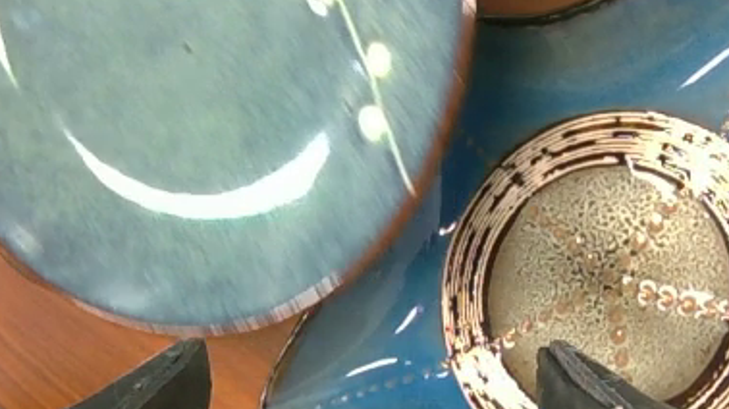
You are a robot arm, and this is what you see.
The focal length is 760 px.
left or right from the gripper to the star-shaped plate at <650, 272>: Right.
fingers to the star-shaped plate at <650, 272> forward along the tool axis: 50 millimetres.
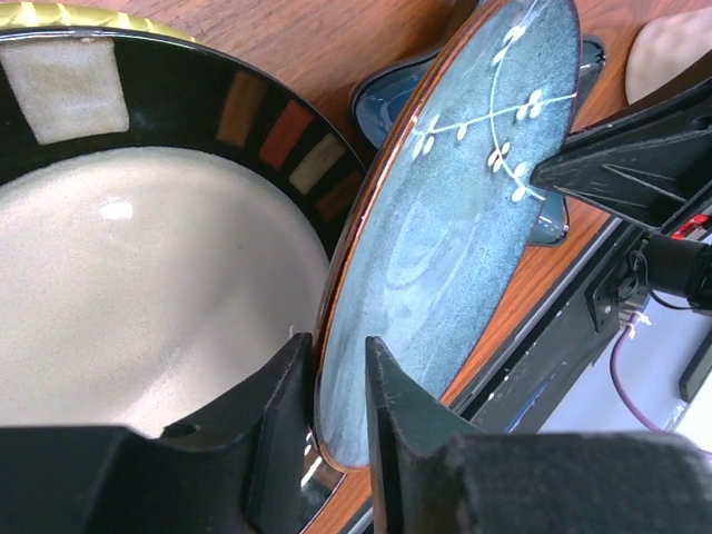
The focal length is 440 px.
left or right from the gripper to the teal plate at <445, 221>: Right.
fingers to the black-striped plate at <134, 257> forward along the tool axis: 26 millimetres.
